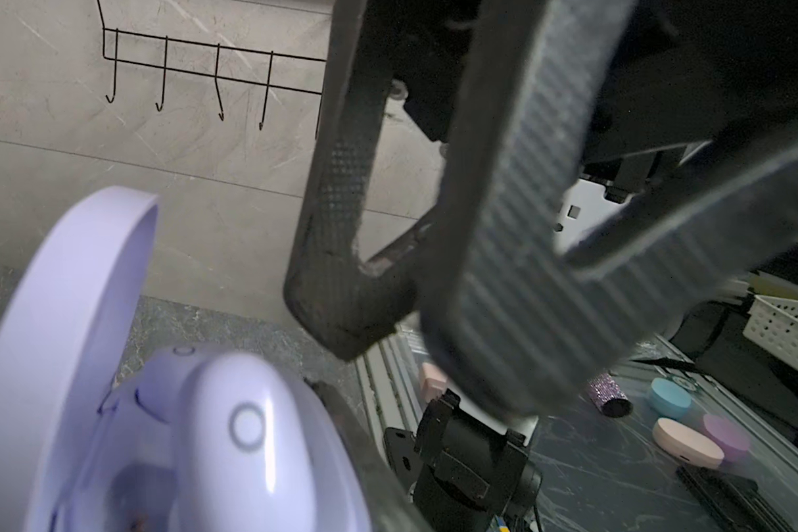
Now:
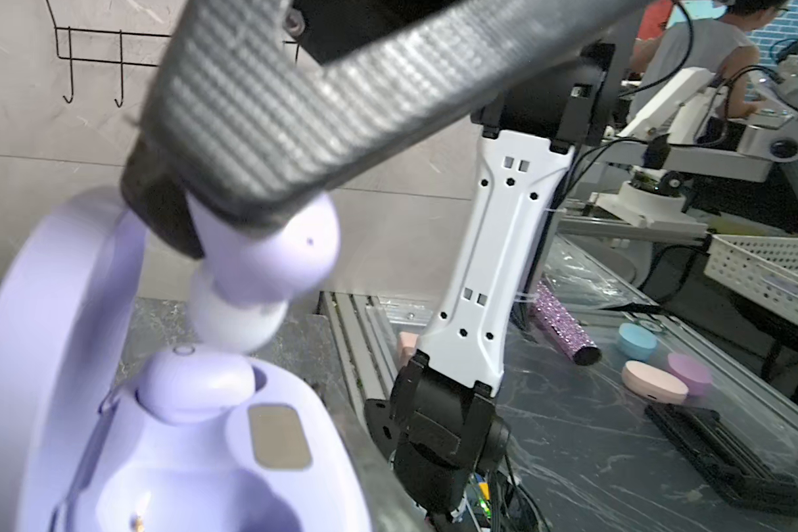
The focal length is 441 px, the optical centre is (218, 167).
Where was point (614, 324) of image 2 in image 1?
[646, 377]
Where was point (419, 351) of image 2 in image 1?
[448, 390]
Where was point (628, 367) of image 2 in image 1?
[659, 424]
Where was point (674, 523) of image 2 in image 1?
out of view
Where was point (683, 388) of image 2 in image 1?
[718, 453]
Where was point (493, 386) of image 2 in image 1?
[526, 436]
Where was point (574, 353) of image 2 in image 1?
[603, 403]
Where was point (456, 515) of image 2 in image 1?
out of view
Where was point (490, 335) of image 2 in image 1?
moved
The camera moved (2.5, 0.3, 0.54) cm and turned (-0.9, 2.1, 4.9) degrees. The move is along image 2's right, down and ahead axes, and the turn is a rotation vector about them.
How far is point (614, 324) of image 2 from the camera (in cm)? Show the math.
In image 1: (646, 377)
Lens distortion: small, but non-square pixels can throw off triangulation
Estimated depth ≈ 70.0 cm
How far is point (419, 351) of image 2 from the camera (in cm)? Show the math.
In image 1: (448, 390)
Lens distortion: small, but non-square pixels can throw off triangulation
Estimated depth ≈ 38.4 cm
